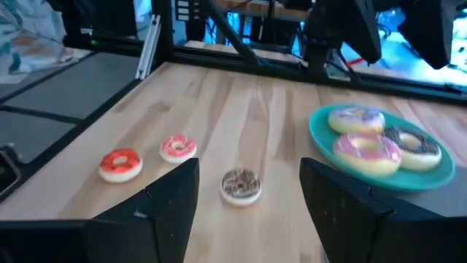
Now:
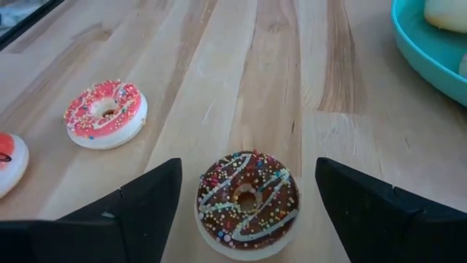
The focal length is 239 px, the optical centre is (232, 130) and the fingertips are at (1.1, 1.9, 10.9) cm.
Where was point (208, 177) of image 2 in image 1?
[226, 175]
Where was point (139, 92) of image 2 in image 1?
[194, 141]
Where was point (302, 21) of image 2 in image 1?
[271, 117]
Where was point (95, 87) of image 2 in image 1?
[173, 135]
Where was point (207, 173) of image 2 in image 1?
[226, 174]
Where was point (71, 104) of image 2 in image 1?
[164, 141]
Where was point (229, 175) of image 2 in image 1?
[235, 175]
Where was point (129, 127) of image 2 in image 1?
[189, 155]
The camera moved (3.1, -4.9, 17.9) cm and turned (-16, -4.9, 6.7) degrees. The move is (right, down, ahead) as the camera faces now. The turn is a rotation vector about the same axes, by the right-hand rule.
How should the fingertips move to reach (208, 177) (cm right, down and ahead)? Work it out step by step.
In image 1: (226, 175)
Lens distortion: small
Corrected for the turn = (226, 175) rotated by (16, 4.9, -6.7) degrees = (248, 107)
Disparity in y = 107 - 177 = -70 px
Pixels from centre = 107 - 130 = -23 px
Depth = (focal length × move down - pixels from centre × move ahead) / disparity = (239 × (-4.9) - (-23) × 17.9) / (-70) = (-1171.1 - (-411.7)) / (-70) = -759.4 / (-70) = 10.8 cm
Right of the camera = (x - centre x) × depth / focal length = (208 - 232) × 10.8 / 239 = -1.1 cm
Down from the camera = (y - centre y) × depth / focal length = (177 - 130) × 10.8 / 239 = 2.1 cm
Offset = (right, down, depth) - fingertips = (-1.1, 2.1, 10.8) - (1.1, 1.9, 10.9) = (-2.2, 0.2, -0.1) cm
Between the fingers? maybe
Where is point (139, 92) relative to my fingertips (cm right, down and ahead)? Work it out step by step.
In image 1: (194, 141)
Lens distortion: small
Corrected for the turn = (194, 141) rotated by (16, 4.9, -6.7) degrees = (212, 77)
Disparity in x = 212 - 139 = 73 px
Pixels from centre = 212 - 232 = -20 px
Depth = (focal length × move right - pixels from centre × move ahead) / disparity = (239 × 3.1 - (-20) × 17.9) / 73 = (740.9 - (-358)) / 73 = 1098.9 / 73 = 15.1 cm
Right of the camera = (x - centre x) × depth / focal length = (139 - 232) × 15.1 / 239 = -5.9 cm
Down from the camera = (y - centre y) × depth / focal length = (92 - 130) × 15.1 / 239 = -2.4 cm
Offset = (right, down, depth) - fingertips = (-5.9, -2.4, 15.1) - (1.1, 1.9, 10.9) = (-7.0, -4.3, 4.2) cm
Between the fingers? no
